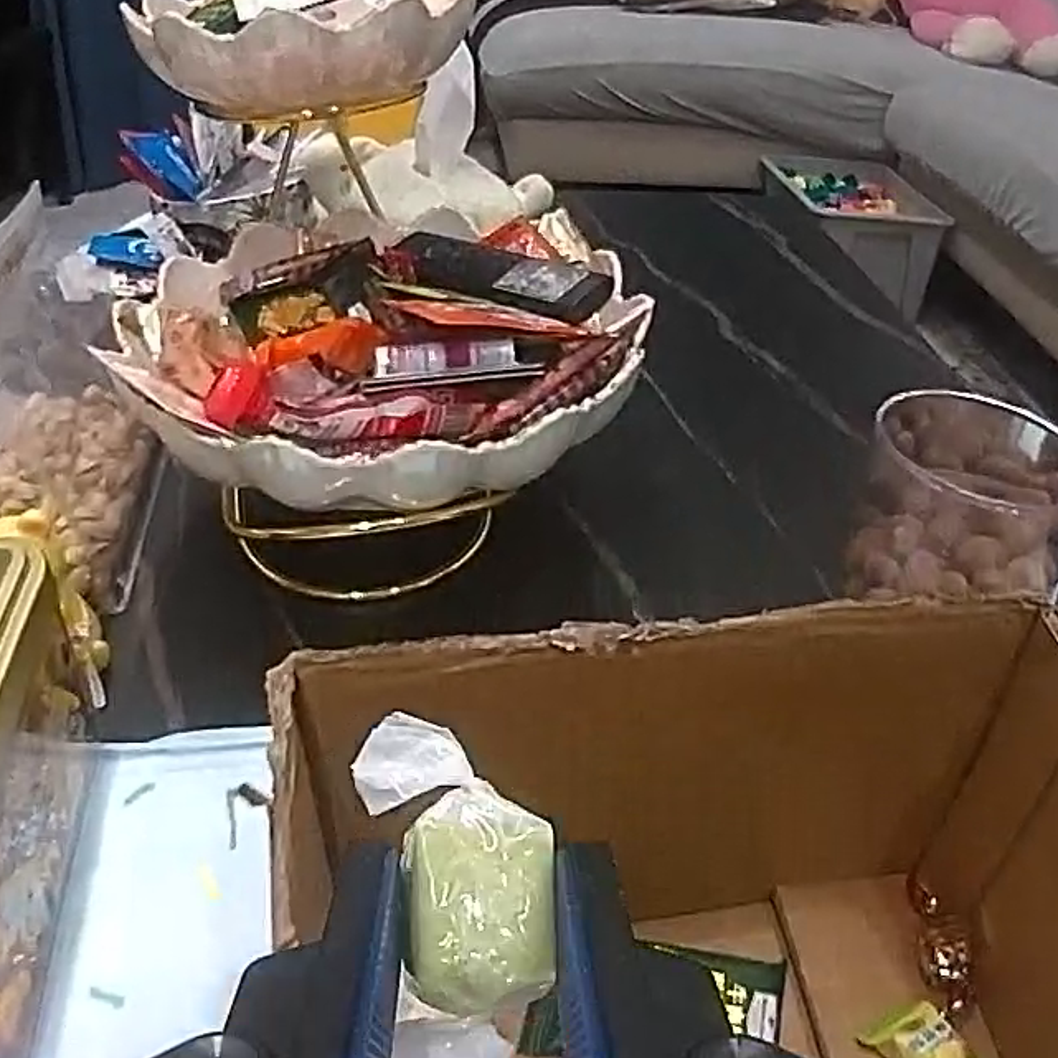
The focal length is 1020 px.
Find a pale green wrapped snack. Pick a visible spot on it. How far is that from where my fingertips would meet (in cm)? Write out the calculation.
Where the fingertips would meet: pixel (473, 879), depth ≈ 13.1 cm
Pale green wrapped snack: pixel (477, 911), depth ≈ 11.4 cm
Forward = object depth − fingertip depth = 11.4 − 13.1 = -1.7 cm
Right of the fingertips ≈ 0.1 cm
Down from the fingertips ≈ -0.1 cm
Straight-line distance = √(forward² + right² + down²) = √((-1.7)² + 0.1² + (-0.1)²) = 1.7 cm
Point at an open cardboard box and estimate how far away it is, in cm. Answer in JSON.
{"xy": [750, 715], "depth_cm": 28.9}
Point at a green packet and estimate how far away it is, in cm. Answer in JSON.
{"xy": [930, 1047], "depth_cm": 29.6}
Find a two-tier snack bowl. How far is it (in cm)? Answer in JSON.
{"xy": [388, 385], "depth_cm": 45.0}
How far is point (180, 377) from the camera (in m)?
0.477
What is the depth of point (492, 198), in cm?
71.1
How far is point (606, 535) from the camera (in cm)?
54.6
